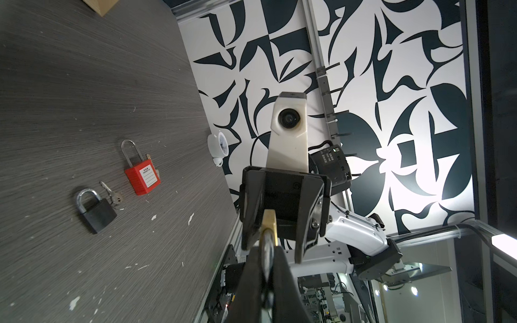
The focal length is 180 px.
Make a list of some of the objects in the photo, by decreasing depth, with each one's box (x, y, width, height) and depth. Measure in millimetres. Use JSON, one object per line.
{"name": "red padlock", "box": [121, 139, 40, 56], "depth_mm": 296}
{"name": "silver key", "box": [100, 181, 23, 24], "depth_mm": 265}
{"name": "black padlock", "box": [76, 189, 41, 45], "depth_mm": 230}

